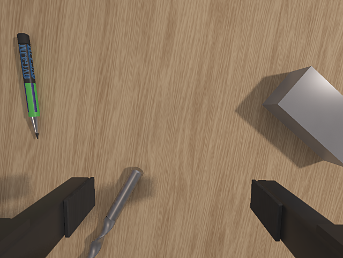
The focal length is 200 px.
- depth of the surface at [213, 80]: 205 millimeters
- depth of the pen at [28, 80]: 192 millimeters
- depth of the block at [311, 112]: 181 millimeters
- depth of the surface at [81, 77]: 202 millimeters
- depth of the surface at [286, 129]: 213 millimeters
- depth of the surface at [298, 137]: 212 millimeters
